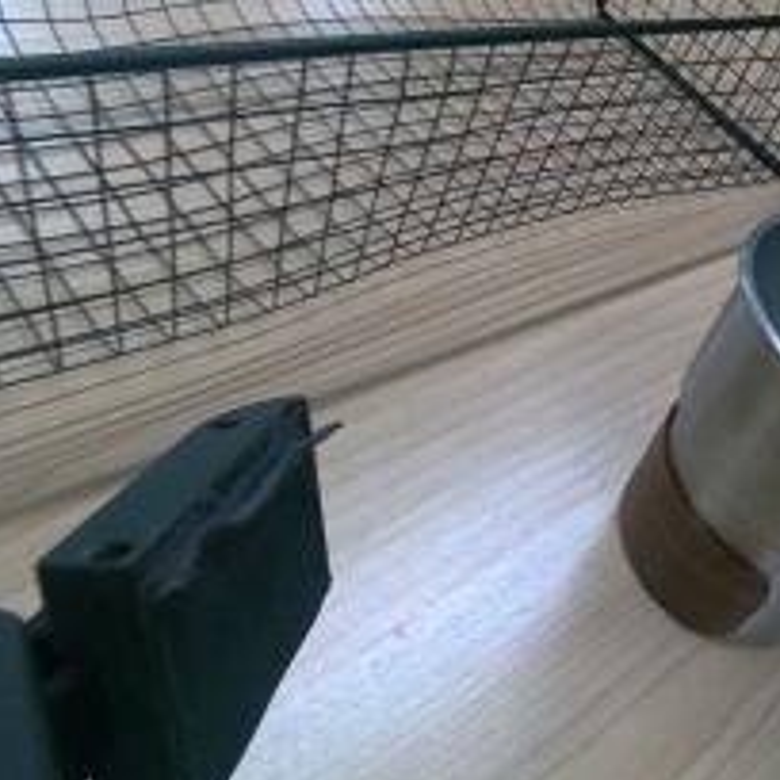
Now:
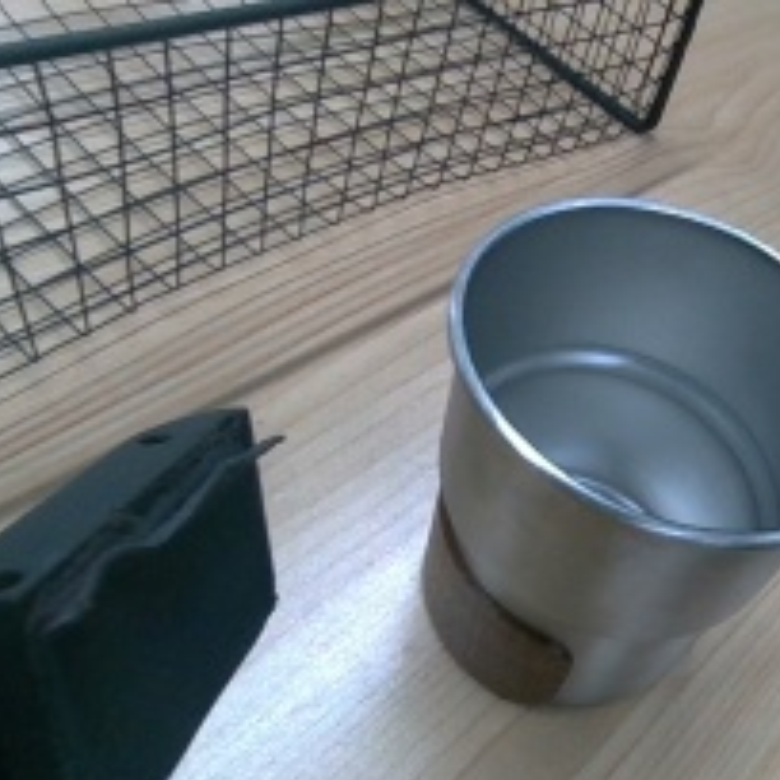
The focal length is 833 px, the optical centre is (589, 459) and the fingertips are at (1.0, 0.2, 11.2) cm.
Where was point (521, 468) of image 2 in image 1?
out of view
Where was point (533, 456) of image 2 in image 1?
out of view
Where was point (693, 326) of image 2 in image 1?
out of view
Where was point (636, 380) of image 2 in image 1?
out of view
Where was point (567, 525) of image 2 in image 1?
out of view
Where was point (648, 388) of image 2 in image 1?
out of view
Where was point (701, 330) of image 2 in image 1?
out of view
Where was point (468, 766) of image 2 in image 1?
[657, 681]
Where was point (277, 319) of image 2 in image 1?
[492, 292]
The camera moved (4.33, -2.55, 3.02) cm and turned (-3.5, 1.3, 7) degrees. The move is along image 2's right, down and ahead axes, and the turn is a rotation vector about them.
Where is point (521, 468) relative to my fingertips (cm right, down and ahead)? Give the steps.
Same point in image 1: out of view, so can't triangulate
Estimated depth ~ 12.0 cm
Right of the camera = (x - centre x) * depth / focal length = (521 - 589) * 12.0 / 833 = -1.0 cm
Down from the camera = (y - centre y) * depth / focal length = (468 - 459) * 12.0 / 833 = 0.1 cm
Offset = (right, down, depth) - fingertips = (-1.0, 0.1, 12.0) - (1.0, 0.2, 11.2) = (-2.0, -0.1, 0.8) cm
Between the fingers? maybe
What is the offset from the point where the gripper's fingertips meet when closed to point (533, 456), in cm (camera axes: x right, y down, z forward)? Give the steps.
Same point in image 1: out of view, so can't triangulate
Estimated depth ~ 11.7 cm
Right of the camera = (x - centre x) * depth / focal length = (533 - 589) * 11.7 / 833 = -0.8 cm
Down from the camera = (y - centre y) * depth / focal length = (456 - 459) * 11.7 / 833 = 0.0 cm
Offset = (right, down, depth) - fingertips = (-0.8, 0.0, 11.7) - (1.0, 0.2, 11.2) = (-1.8, -0.2, 0.5) cm
Between the fingers? maybe
